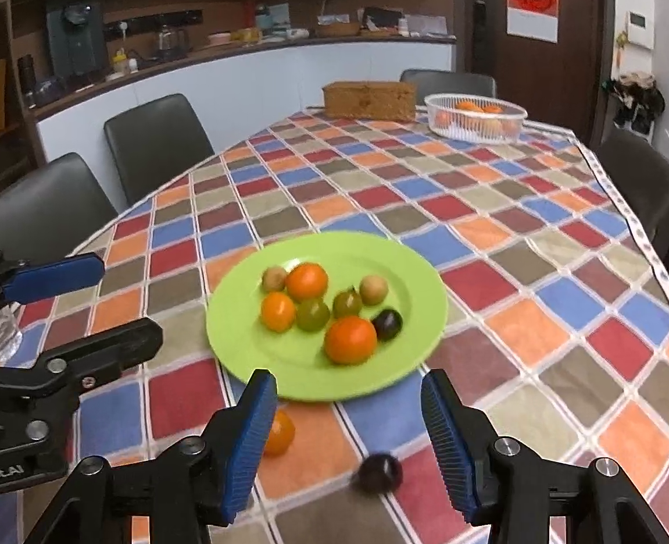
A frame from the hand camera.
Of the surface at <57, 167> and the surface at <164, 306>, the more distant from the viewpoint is the surface at <57, 167>.
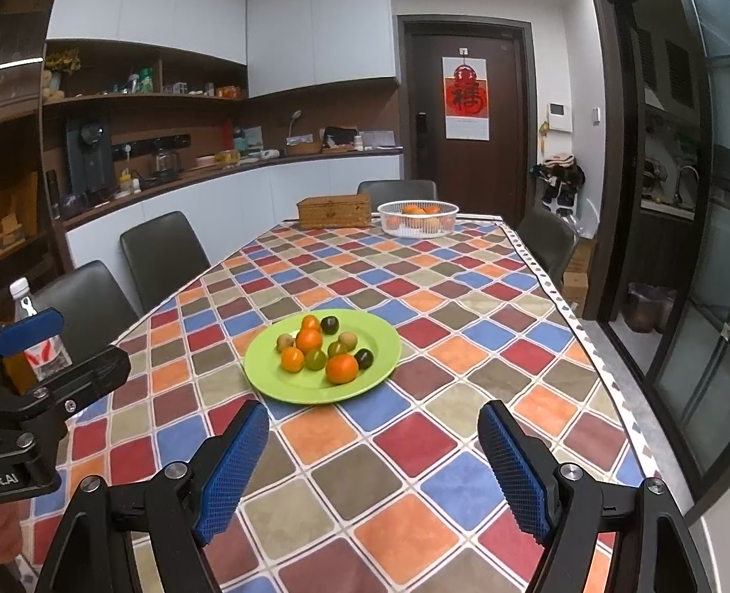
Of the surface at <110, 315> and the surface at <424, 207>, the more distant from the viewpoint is the surface at <424, 207>.
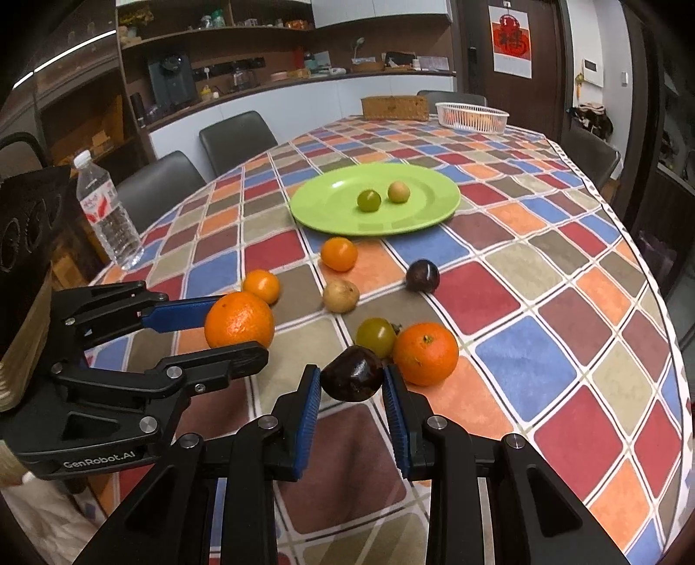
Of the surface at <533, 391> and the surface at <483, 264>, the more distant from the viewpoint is the surface at <483, 264>.
